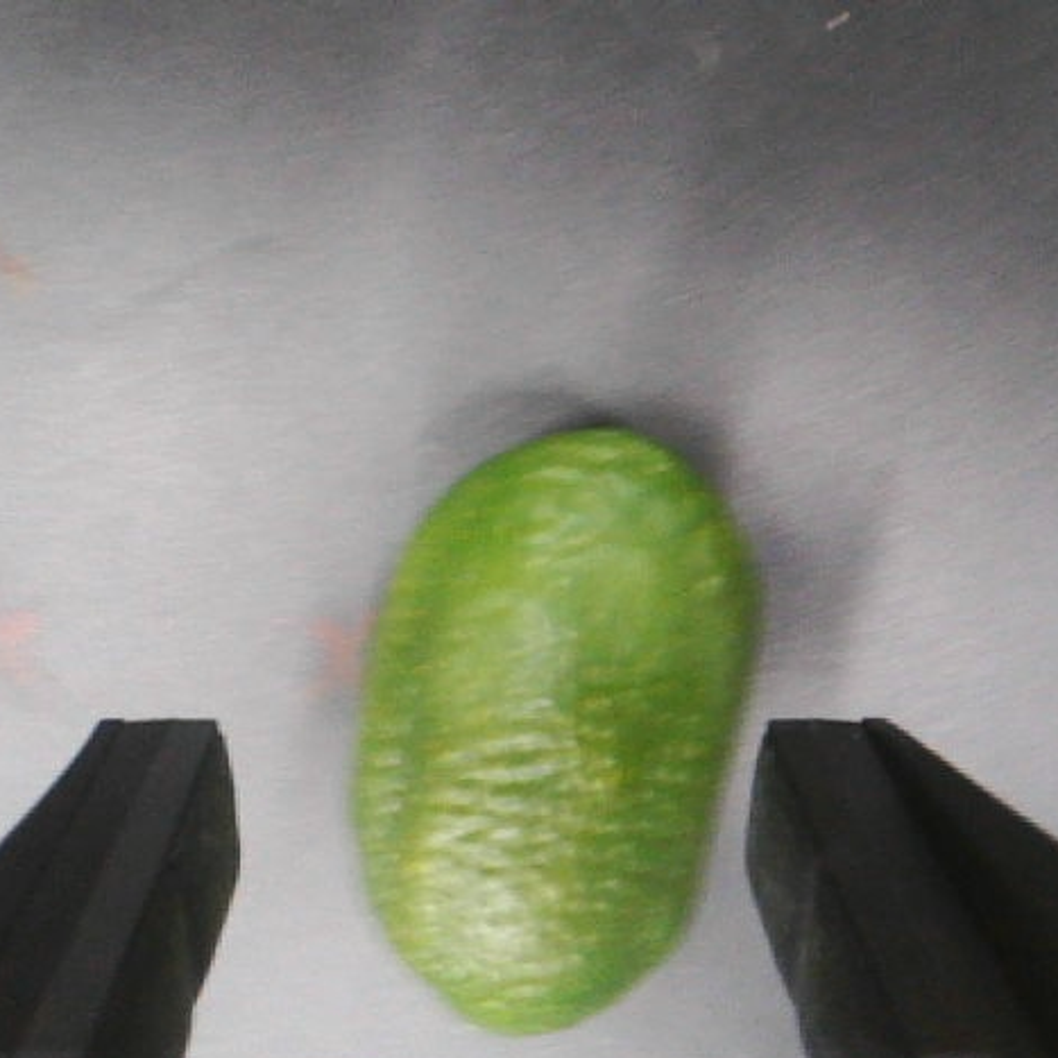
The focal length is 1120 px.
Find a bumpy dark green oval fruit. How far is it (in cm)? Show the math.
Pixel: (560, 662)
Endpoints: (474, 1019), (615, 429)
Span in the image = sqrt((615 - 474)^2 + (1019 - 429)^2) = 607 px
Actual span ≈ 8.1 cm
Depth = focal length * actual span / span in the image = 1120 * 8.1 / 607 = 14.9 cm
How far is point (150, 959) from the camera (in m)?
0.088
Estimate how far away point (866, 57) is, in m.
0.146
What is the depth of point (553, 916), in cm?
14.1
